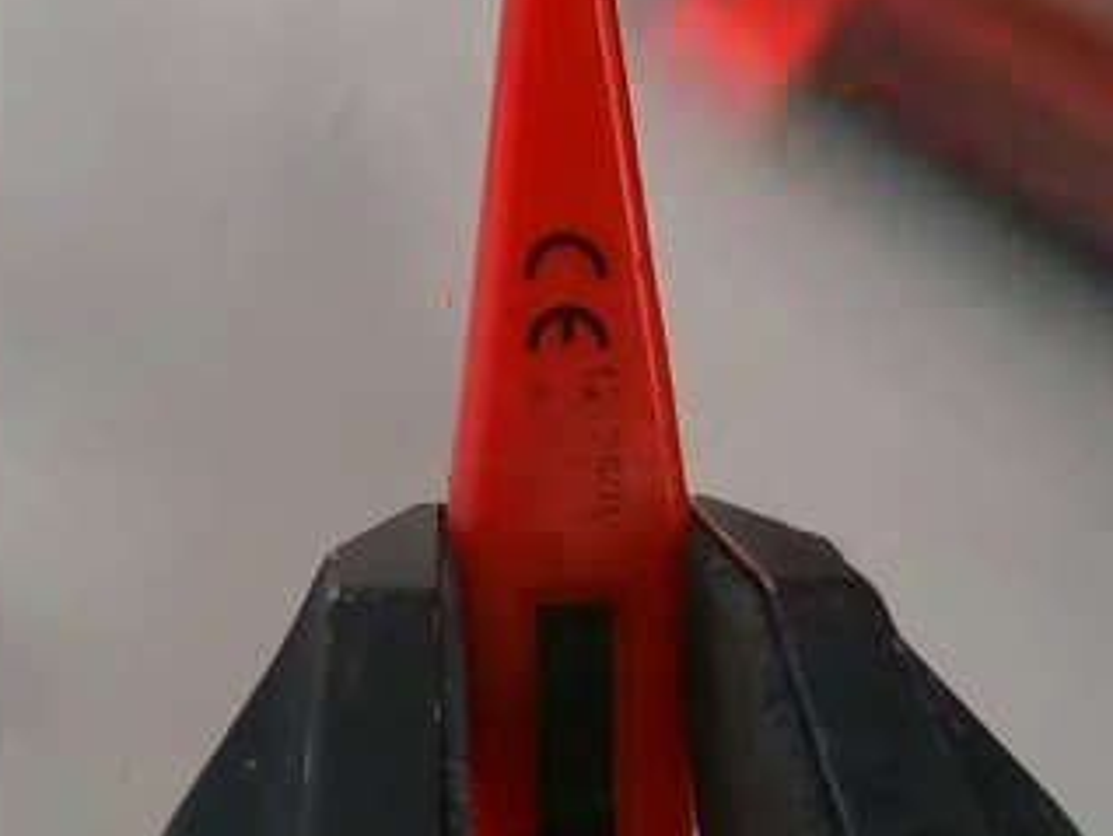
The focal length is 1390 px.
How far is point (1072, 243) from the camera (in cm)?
15.5
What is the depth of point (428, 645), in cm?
7.8
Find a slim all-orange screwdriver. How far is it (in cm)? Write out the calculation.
Pixel: (558, 386)
Opposite edges: (453, 556), (681, 551)
Size in pixels = √((681 - 453)² + (556 - 551)²) = 228 px
True size ≈ 1.5 cm
Distance from the camera = focal length · true size / size in pixels = 1390 · 1.5 / 228 = 9.1 cm
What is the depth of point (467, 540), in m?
0.091
